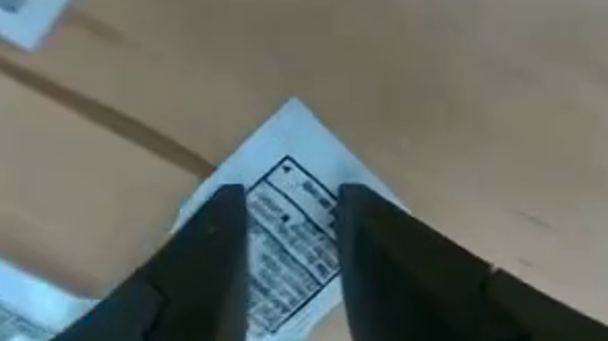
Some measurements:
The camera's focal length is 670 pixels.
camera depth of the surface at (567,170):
4.5 inches.
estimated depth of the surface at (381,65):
4.2 inches.
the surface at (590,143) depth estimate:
4.4 inches.
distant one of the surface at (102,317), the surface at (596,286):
The surface at (596,286).
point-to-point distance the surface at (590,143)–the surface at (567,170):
0.2 inches.
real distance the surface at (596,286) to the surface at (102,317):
3.5 inches.
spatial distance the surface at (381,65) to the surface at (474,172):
0.9 inches.
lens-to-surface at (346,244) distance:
4.1 inches.
